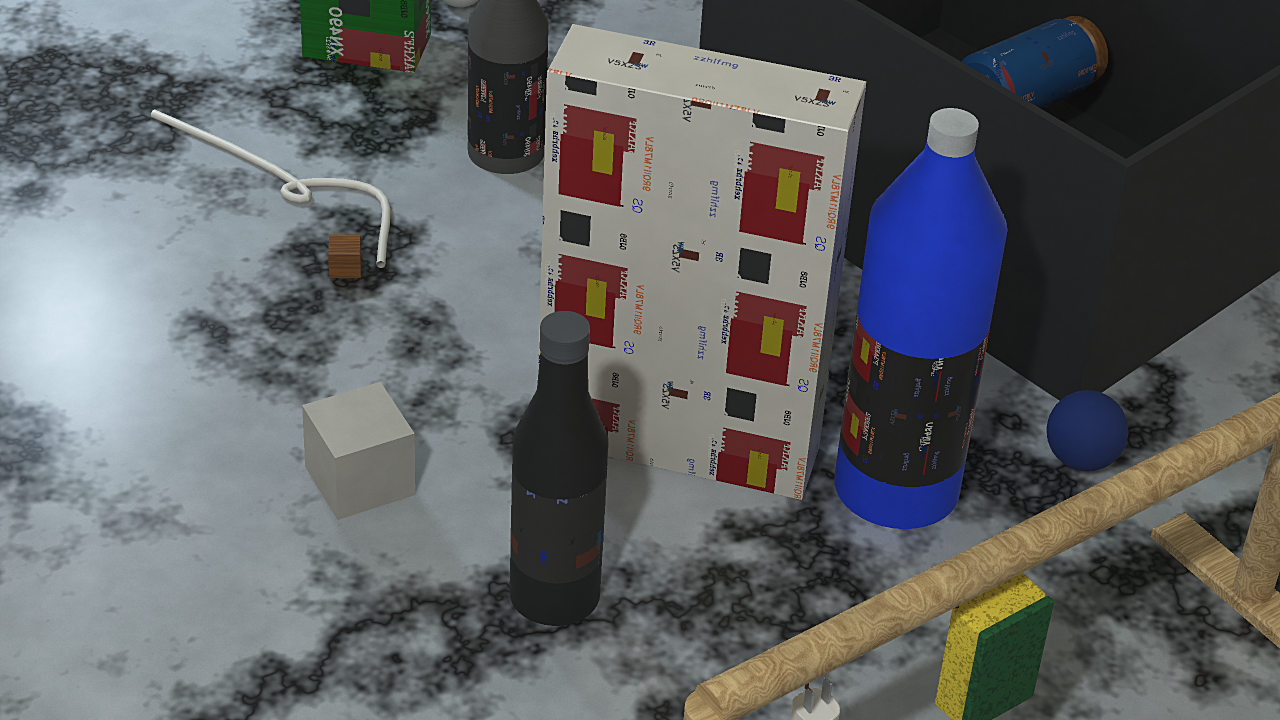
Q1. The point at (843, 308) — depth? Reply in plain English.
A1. 1.94 meters or so.

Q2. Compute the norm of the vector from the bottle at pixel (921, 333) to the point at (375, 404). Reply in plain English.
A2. 0.38 meters

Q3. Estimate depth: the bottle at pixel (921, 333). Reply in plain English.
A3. I'd estimate 1.65 meters.

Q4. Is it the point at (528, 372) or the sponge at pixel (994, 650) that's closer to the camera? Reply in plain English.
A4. Should be the sponge at pixel (994, 650).

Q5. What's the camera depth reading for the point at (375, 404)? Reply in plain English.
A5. 1.75 meters from the camera.

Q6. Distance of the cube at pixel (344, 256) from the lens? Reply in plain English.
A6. Maybe 1.92 meters.

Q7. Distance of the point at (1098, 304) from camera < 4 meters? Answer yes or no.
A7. yes

